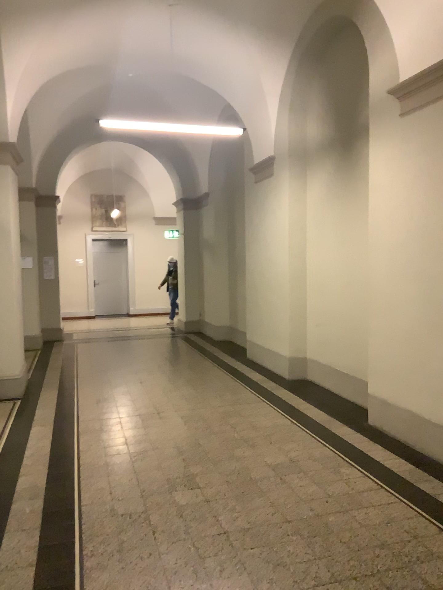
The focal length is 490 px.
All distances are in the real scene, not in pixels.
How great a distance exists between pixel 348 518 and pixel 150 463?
158 cm

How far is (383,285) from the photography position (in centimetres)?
440

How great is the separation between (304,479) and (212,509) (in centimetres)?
77

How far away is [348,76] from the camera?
4.75m

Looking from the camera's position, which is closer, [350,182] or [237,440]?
[237,440]

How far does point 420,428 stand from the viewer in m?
3.95

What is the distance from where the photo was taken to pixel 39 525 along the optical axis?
9.76 feet

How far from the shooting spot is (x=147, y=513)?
308cm

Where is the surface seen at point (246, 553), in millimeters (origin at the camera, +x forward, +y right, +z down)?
(2670, 143, 1437)

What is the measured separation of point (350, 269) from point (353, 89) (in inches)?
67.3

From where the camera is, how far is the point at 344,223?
486cm

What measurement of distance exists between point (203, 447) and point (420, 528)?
5.99 ft

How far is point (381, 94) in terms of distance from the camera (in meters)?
4.41

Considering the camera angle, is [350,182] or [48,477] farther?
[350,182]

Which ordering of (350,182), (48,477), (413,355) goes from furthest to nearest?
(350,182)
(413,355)
(48,477)

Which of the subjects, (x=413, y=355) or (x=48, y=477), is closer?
(x=48, y=477)

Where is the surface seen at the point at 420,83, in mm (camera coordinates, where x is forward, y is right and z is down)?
(3834, 1553, -1603)

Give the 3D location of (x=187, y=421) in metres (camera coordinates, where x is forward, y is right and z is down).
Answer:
(4.80, -0.33, 1.30)

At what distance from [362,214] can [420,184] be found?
2.57 feet

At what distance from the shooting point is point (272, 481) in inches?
138

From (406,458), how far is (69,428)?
2.97m

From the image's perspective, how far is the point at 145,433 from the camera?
178 inches

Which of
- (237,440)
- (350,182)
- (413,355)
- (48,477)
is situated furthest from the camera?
(350,182)
